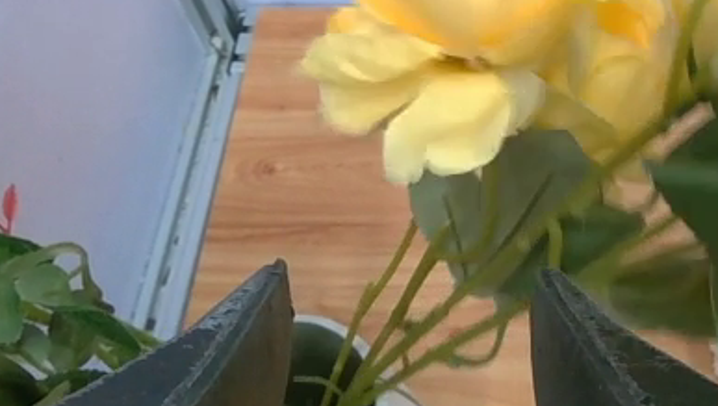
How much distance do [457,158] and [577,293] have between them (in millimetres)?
34

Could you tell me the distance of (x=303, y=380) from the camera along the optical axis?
279 mm

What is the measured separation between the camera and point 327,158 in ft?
1.91

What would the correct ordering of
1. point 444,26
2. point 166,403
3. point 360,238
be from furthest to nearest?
1. point 360,238
2. point 444,26
3. point 166,403

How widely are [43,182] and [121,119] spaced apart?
92mm

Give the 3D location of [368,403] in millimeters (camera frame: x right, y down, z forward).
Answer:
(4, 67, 270)

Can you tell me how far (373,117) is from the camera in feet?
0.50

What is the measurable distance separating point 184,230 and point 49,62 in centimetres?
14.9

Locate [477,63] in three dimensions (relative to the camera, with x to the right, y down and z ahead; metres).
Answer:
(0.022, -0.025, 0.145)

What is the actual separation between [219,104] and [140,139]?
7.1 centimetres

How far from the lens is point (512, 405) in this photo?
0.47 meters

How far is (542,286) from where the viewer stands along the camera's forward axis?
136 mm

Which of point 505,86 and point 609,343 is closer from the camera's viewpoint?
point 609,343

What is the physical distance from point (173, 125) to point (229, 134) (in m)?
0.04

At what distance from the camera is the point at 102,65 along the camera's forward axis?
541mm

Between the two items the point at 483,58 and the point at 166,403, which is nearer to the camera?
the point at 166,403

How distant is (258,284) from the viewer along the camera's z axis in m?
0.13

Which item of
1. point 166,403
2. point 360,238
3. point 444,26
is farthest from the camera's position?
point 360,238

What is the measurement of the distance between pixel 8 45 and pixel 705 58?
1.342 ft

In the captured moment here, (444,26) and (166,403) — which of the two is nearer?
(166,403)

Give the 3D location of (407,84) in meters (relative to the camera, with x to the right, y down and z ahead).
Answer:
(0.009, -0.022, 0.148)

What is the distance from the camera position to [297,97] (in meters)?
0.61

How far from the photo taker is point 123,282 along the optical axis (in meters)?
0.56
